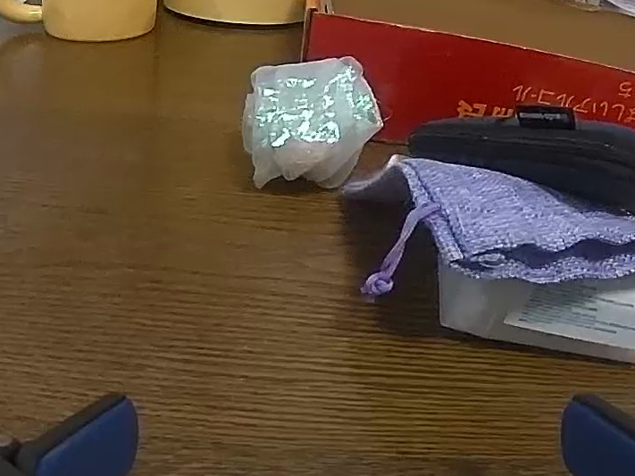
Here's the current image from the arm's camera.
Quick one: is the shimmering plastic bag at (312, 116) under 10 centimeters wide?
Yes

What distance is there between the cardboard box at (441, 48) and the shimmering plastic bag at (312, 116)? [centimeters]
~9.8 centimeters

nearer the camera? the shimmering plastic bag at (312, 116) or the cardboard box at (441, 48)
The shimmering plastic bag, I think.

